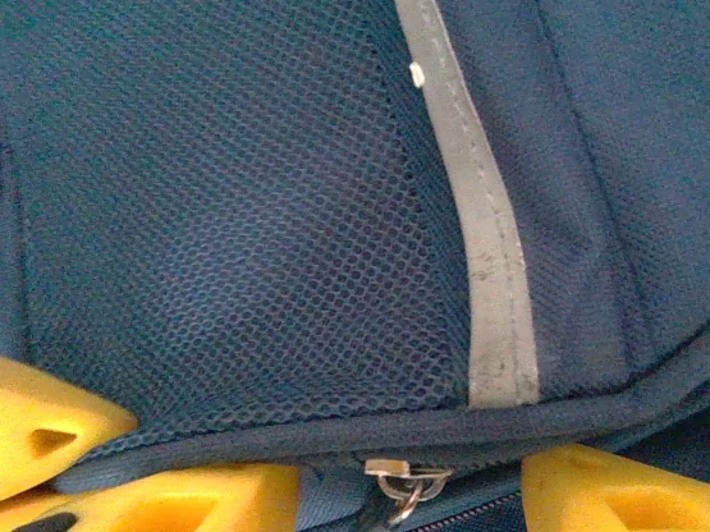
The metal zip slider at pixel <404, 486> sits 0.8 centimeters from the gripper's fingertips.
